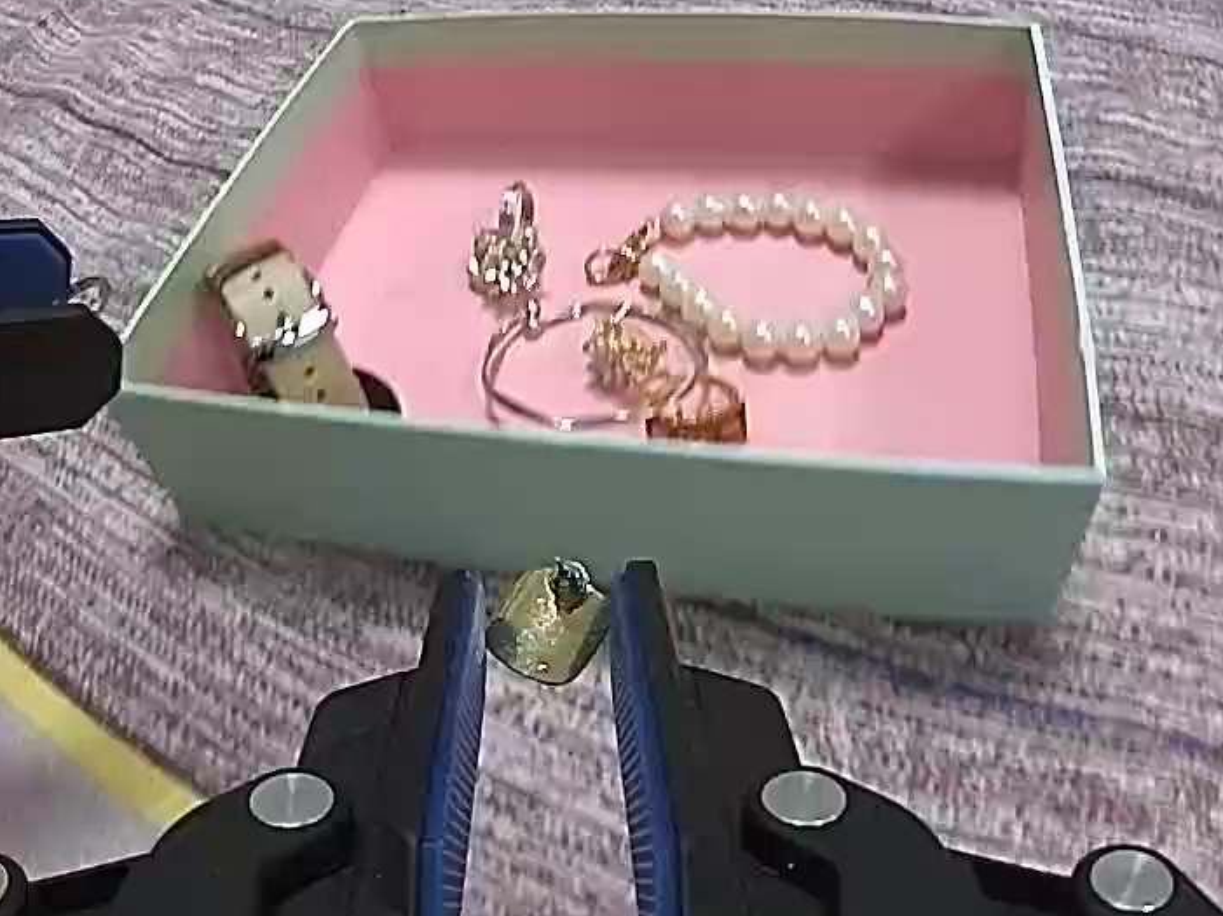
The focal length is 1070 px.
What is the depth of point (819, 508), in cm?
17.7
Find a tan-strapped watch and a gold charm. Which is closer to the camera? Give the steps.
Tan-strapped watch: at (278, 307), depth ≈ 21.0 cm
Gold charm: at (550, 623), depth ≈ 12.6 cm
Depths: 12.6 < 21.0
Closer to the camera: gold charm
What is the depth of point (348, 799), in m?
0.079
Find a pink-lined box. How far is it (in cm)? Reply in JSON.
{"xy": [927, 482], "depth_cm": 16.4}
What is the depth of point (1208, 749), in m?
0.160
